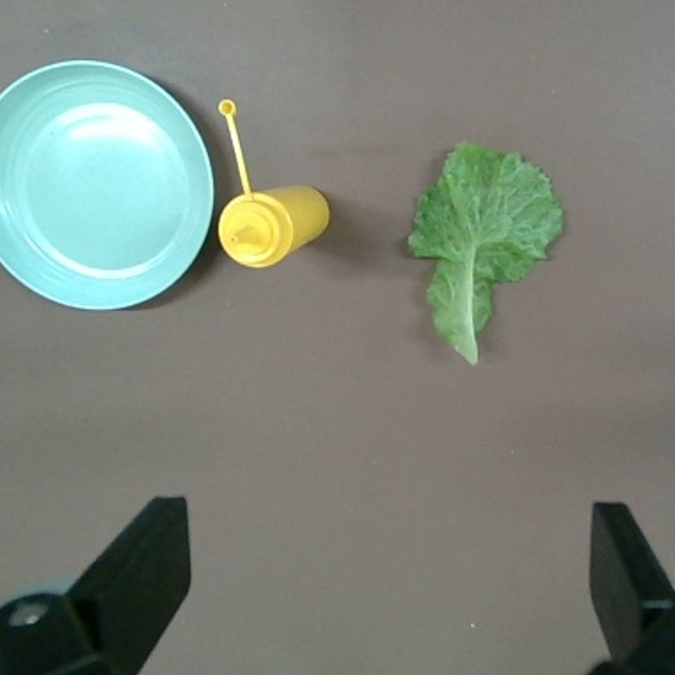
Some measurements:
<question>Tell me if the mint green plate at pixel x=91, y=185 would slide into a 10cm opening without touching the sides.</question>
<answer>no</answer>
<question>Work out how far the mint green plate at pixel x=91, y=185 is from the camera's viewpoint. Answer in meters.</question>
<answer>It's 0.568m away.</answer>
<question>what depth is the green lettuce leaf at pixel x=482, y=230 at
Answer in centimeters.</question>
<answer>Roughly 55.2cm.</answer>
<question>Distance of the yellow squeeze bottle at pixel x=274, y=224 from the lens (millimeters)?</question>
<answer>Looks like 425mm.</answer>
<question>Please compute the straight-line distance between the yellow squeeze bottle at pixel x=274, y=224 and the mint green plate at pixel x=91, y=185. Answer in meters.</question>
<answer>Looks like 0.240m.</answer>
